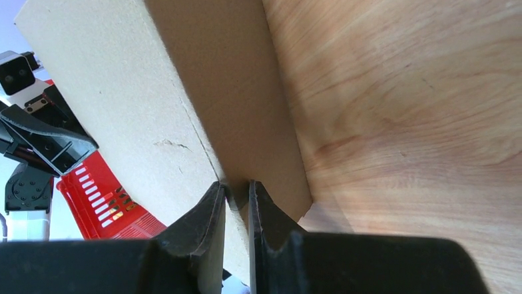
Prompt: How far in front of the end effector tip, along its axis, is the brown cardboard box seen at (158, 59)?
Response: 0.024 m

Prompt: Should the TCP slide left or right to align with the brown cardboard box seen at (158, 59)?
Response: Left

